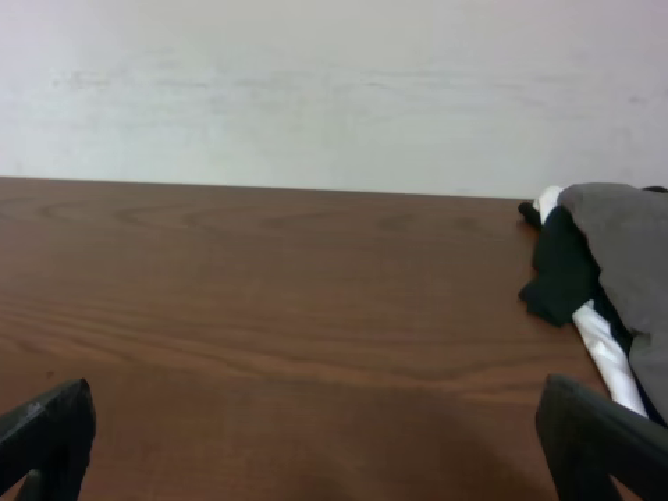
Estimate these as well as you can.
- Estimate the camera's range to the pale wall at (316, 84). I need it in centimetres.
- ~54.7 centimeters
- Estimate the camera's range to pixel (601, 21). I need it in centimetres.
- ~49.8 centimeters
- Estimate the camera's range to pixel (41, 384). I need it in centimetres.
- ~31.3 centimeters
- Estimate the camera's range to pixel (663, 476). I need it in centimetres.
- ~6.6 centimeters
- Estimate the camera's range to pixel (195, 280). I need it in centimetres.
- ~43.2 centimeters
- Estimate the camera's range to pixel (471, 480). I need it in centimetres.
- ~26.2 centimeters
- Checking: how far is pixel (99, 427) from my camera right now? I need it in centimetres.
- ~28.5 centimeters
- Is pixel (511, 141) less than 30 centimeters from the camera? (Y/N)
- N
